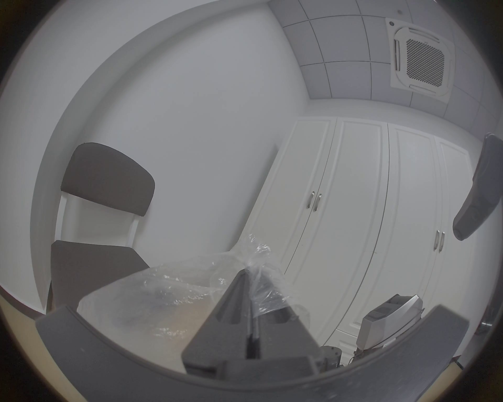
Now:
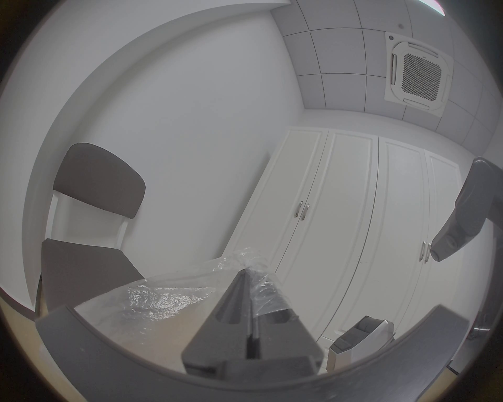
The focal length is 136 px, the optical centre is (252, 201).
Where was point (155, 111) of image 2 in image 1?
[160, 108]
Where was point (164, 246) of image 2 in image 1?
[176, 242]
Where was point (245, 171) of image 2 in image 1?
[254, 164]
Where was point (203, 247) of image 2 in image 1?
[215, 242]
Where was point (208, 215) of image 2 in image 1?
[219, 209]
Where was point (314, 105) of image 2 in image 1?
[320, 95]
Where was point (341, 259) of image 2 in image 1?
[356, 250]
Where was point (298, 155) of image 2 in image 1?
[306, 146]
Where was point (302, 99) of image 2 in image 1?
[307, 89]
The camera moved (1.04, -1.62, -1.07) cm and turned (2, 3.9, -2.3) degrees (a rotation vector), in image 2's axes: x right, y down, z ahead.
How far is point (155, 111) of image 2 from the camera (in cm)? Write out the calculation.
In image 1: (160, 108)
Lens distortion: too large to triangulate
Estimated depth ≈ 51.3 cm
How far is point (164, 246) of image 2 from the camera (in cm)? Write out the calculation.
In image 1: (176, 242)
Lens distortion: too large to triangulate
Estimated depth ≈ 77.2 cm
